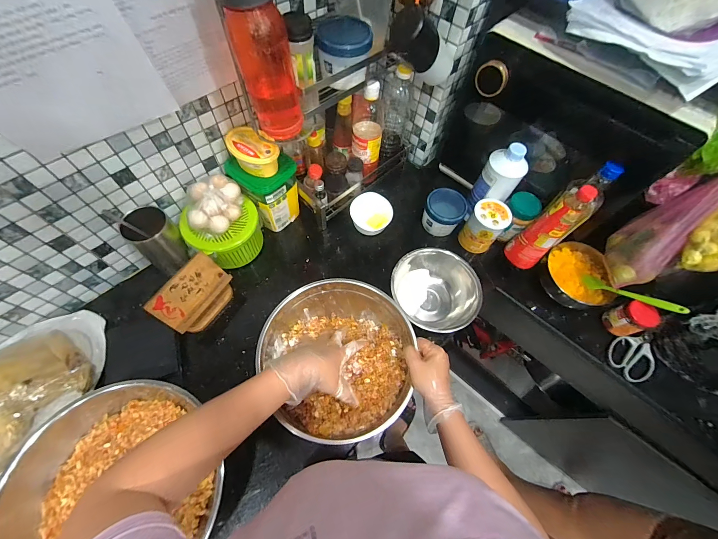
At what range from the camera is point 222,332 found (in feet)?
2.162

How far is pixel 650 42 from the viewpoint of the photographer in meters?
0.460

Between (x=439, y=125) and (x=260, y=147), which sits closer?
(x=260, y=147)

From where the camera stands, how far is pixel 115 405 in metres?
0.542

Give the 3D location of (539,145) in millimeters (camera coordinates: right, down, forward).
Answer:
(423, -291, 706)

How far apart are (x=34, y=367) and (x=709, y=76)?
1188mm

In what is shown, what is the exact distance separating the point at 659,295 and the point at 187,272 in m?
1.079

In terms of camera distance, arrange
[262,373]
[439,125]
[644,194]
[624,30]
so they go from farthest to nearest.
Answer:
[439,125], [644,194], [624,30], [262,373]

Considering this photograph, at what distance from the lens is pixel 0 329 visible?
1.882 feet

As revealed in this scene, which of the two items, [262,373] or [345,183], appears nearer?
[262,373]

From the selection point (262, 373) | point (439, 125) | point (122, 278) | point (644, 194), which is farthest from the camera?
point (439, 125)

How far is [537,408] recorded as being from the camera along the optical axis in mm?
1285

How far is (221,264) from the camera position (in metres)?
0.678

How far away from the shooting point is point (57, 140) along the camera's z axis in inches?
17.49

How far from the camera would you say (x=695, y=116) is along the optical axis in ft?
1.619

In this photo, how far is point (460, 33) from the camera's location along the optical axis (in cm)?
60.8

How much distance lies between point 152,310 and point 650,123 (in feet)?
3.036

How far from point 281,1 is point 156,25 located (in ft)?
0.779

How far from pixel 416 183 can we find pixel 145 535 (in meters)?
0.922

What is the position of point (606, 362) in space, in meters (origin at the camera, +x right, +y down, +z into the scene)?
(0.559, 0.210, 0.682)

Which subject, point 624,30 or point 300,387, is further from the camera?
point 624,30

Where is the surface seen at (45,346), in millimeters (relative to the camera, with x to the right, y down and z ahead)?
(-586, 144, 564)

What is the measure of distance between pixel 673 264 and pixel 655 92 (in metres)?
0.311
